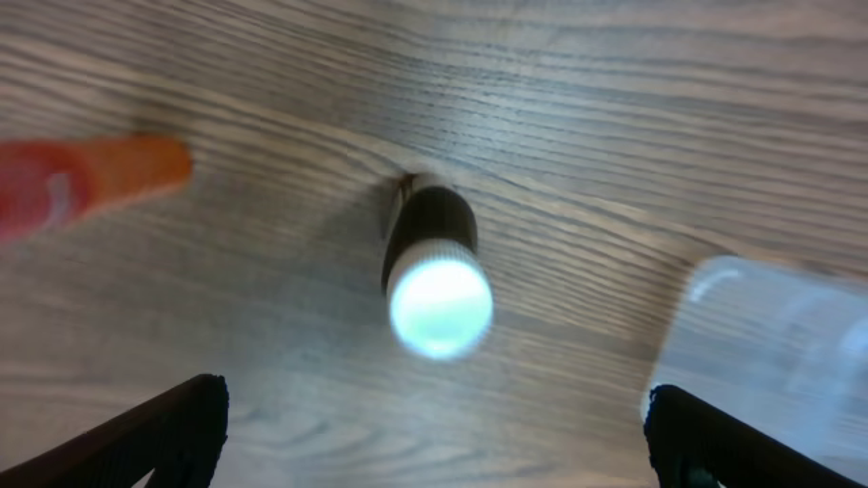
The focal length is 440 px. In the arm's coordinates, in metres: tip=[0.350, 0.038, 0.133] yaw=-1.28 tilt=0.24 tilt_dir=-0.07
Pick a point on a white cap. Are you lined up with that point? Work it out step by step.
White cap: pixel (438, 290)
Spot straight below the gripper: (424, 342)
Gap right in the image: about 0.004 m
Gap up in the image: about 0.014 m
Image right, in the arm's axes = (cos(yaw), sin(yaw)) = (cos(-1.28), sin(-1.28)) = (0.287, -0.958)
Image up, in the arm's axes = (-sin(yaw), cos(yaw)) = (0.958, 0.287)
Move = gap right * image right + gap up * image up = 0.004 * (0.287, -0.958) + 0.014 * (0.958, 0.287) = (0.015, 0.000) m
Goal = tip + move = (0.350, 0.038) + (0.015, 0.000) = (0.365, 0.038) m
Distance to move = sqrt(0.015^2 + 0.000^2) = 0.015 m
Lined up (within 0.02 m)? 0.015 < 0.02, so yes
